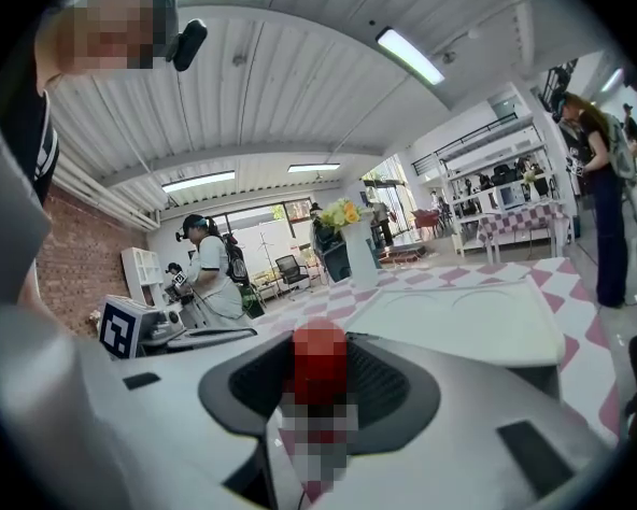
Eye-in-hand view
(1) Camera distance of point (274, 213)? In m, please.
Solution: Its depth is about 4.525 m.
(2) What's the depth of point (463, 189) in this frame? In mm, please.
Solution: I'd estimate 2818 mm.
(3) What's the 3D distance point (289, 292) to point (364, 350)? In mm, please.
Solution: Around 4329 mm, point to point.
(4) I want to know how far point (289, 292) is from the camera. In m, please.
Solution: Maybe 4.231 m.
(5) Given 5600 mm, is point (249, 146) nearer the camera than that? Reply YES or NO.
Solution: YES.
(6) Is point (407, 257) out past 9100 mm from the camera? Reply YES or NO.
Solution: NO.
